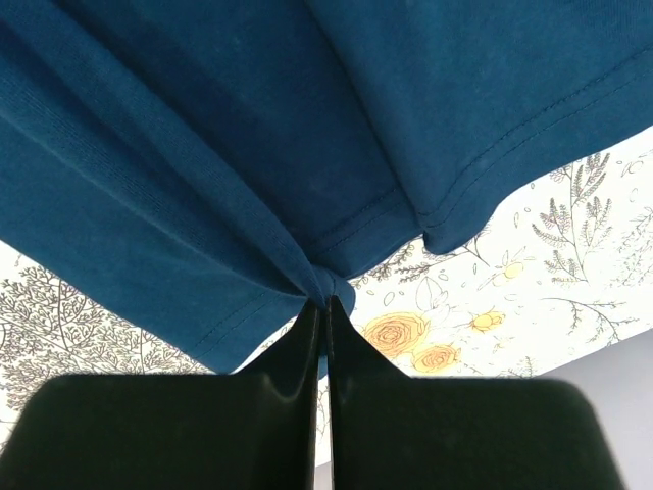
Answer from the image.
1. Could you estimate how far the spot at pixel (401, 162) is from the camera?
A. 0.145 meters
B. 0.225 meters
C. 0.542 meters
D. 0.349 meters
A
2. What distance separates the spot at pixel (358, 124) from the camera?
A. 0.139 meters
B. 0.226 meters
A
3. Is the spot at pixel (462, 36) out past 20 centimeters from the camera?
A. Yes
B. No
B
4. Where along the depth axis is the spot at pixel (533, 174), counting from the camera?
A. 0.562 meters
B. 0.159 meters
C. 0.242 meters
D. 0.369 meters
B
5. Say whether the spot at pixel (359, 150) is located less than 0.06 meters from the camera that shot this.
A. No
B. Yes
A
